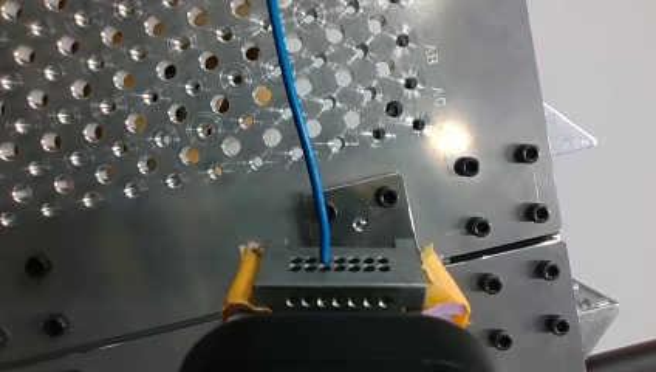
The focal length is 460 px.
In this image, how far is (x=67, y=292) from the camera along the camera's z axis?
0.226 m

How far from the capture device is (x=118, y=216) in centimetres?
22.3

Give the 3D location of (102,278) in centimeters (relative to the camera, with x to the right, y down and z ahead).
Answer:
(-11.0, 3.8, 22.6)

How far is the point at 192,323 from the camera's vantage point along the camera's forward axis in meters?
0.231

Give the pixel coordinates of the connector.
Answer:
[341, 275]

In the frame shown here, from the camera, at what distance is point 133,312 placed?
22.8 centimetres

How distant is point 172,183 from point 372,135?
98 mm

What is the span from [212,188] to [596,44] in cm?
21.1

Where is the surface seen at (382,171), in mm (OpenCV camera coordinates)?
(26, -14, 227)

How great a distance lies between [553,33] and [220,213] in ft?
0.635

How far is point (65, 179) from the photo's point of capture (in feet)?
0.719

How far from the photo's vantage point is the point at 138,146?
0.219m

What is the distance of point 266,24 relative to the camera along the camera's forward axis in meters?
0.215

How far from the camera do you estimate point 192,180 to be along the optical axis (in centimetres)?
22.2

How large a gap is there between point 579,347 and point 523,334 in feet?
0.102
